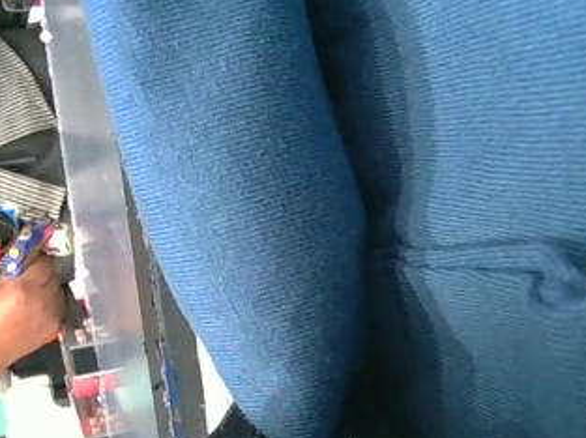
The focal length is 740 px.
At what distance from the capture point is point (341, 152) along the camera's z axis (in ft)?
0.394

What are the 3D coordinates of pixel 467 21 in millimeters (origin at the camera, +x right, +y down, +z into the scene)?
(23, -25, 97)

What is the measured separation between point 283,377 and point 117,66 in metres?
0.054

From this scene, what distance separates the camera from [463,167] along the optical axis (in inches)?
4.00

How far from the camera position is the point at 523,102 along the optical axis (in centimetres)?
8.9

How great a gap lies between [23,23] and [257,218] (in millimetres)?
1040

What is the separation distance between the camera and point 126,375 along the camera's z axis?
0.538m

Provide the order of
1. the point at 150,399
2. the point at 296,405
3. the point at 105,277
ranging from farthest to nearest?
1. the point at 105,277
2. the point at 150,399
3. the point at 296,405

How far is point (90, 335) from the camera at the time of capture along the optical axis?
31.78 inches

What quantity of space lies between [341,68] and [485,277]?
0.048 meters

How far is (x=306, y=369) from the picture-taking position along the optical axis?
10.8 centimetres

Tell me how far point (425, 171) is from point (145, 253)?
0.899ft

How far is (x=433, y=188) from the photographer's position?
0.109m

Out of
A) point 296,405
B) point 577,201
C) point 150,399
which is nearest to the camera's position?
point 577,201

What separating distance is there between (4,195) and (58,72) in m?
0.305

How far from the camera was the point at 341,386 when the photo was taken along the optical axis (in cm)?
11.1

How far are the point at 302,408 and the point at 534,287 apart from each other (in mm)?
39

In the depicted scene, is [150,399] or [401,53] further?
[150,399]

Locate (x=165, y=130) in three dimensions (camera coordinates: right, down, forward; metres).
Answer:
(-0.019, -0.013, 0.113)

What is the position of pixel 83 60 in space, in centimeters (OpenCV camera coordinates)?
(-13.7, -10.3, 49.8)

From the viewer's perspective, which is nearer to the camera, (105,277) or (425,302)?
(425,302)

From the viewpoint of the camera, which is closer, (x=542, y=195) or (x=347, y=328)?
(x=542, y=195)

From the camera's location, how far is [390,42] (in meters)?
0.115
